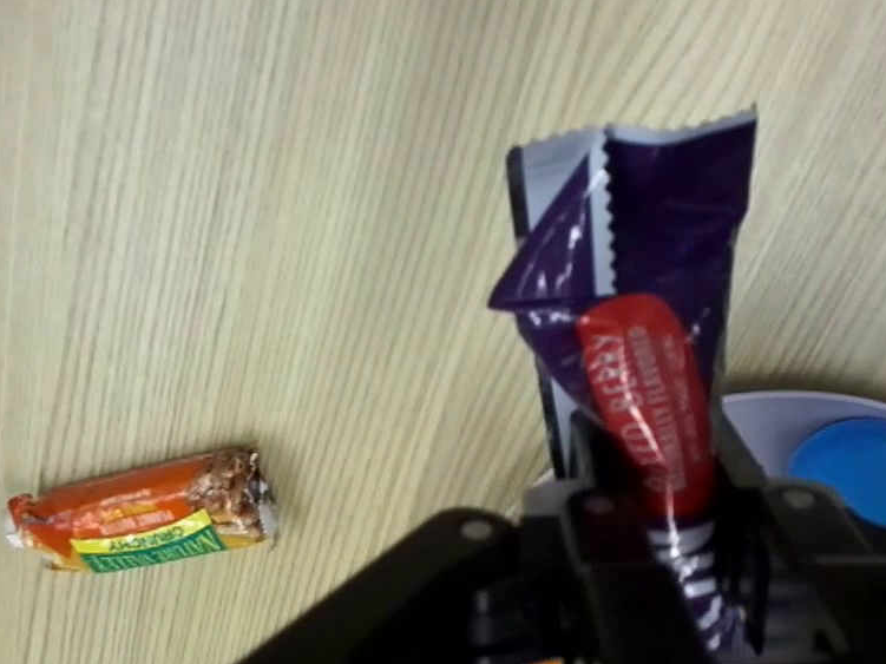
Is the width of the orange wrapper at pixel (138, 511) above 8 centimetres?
No

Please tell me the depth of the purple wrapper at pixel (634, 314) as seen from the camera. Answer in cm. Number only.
13.1

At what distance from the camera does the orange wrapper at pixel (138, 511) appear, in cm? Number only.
37.6

